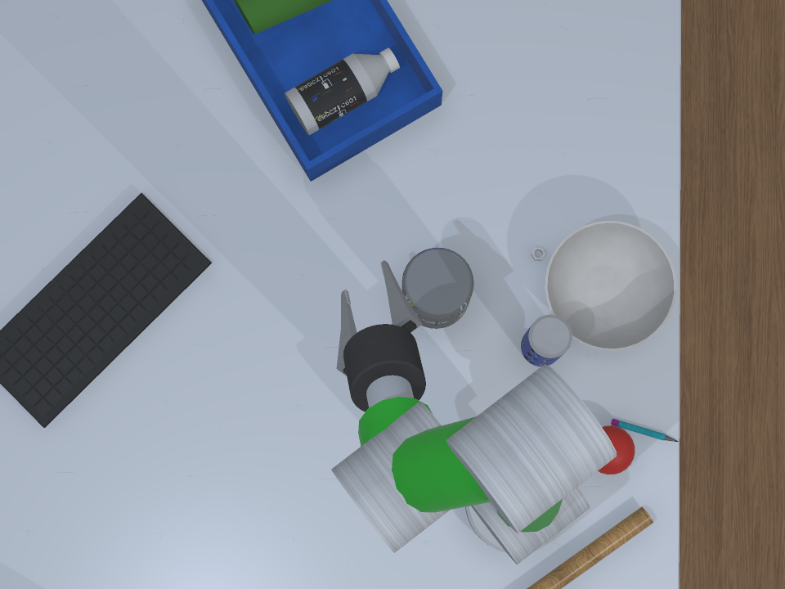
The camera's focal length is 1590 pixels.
From this vantage point, how far off is the pen seen at <641, 430>? 6.7 ft.
Please tell me the depth of the bowl seen at <611, 285> as seen from the camera. 6.8 ft.
What is the distance between the camera and the bottle seen at <340, 88>? 6.7 ft.
Camera-wise, pixel <760, 478> or pixel <559, 247>, which is closer? Pixel <559, 247>.
